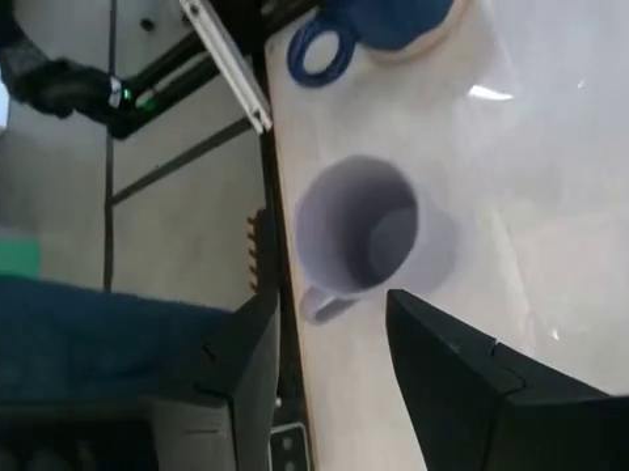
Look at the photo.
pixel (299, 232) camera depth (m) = 0.277
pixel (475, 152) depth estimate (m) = 0.329
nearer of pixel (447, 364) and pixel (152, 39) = pixel (447, 364)
